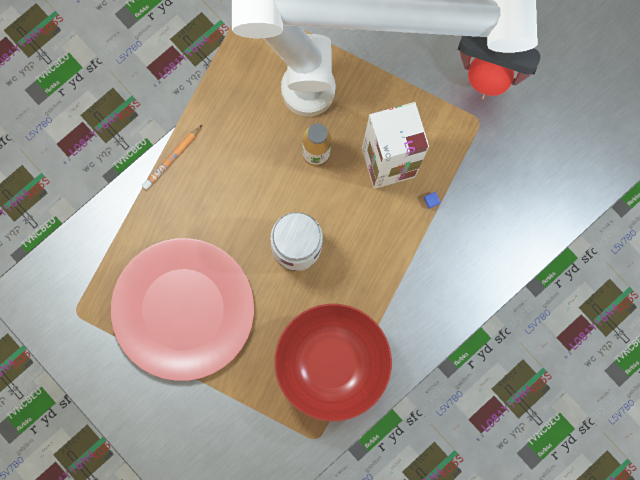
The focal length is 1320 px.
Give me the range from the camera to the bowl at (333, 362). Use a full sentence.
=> Seen from the camera, the bowl at (333, 362) lies at a depth of 210 centimeters.
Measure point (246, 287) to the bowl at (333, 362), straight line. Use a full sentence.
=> From point (246, 287) to the bowl at (333, 362) it is 18 centimeters.
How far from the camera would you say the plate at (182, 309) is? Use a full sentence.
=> The plate at (182, 309) appears at a camera distance of 211 centimeters.
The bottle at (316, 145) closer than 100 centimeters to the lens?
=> no
